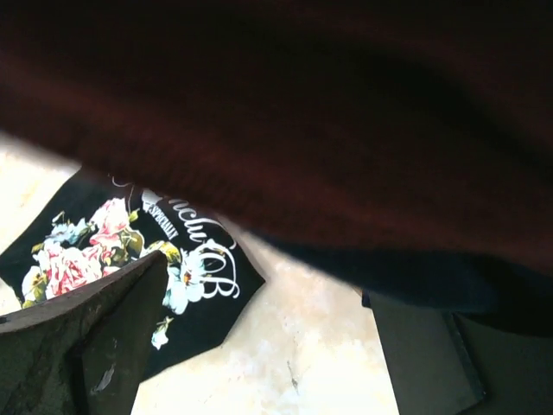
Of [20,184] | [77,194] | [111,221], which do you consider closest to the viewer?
[111,221]

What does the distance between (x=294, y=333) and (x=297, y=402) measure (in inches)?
2.14

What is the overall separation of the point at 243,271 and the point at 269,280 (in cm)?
2.6

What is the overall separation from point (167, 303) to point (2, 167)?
394 mm

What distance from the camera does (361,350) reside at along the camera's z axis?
0.896ft

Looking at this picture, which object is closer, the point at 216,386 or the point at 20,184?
the point at 216,386

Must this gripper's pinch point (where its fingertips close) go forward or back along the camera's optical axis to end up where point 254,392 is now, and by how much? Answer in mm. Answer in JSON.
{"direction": "forward", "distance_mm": 143}

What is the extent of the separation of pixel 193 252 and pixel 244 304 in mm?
74

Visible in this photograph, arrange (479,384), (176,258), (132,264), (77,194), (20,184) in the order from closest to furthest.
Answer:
(479,384) < (132,264) < (176,258) < (77,194) < (20,184)

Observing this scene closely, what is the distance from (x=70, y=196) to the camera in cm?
40.7

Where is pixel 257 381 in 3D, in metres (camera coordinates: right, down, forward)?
(-0.016, 0.149, 0.293)

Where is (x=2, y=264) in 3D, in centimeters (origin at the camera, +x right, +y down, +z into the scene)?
(-32.3, 6.4, 39.5)

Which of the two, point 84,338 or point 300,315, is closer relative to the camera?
point 84,338

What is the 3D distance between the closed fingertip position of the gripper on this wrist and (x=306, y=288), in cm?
16.4

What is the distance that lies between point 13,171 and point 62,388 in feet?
1.816

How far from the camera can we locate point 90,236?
361mm

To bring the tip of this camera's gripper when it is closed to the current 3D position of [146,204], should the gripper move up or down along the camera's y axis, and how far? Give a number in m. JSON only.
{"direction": "up", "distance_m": 0.026}

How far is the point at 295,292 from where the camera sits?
0.998 feet

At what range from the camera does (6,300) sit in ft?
1.379

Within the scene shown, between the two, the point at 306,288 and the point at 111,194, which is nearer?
the point at 306,288

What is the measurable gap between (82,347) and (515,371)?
93mm

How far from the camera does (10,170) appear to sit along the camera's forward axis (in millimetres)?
500

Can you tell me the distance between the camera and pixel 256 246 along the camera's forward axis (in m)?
0.326

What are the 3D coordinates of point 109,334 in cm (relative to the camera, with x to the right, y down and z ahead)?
(-4.8, 3.5, 9.6)

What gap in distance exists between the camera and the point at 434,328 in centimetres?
8.9

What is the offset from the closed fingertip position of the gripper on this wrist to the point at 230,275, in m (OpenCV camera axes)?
(-0.038, 0.039, 0.158)

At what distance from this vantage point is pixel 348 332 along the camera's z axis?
28.0 cm
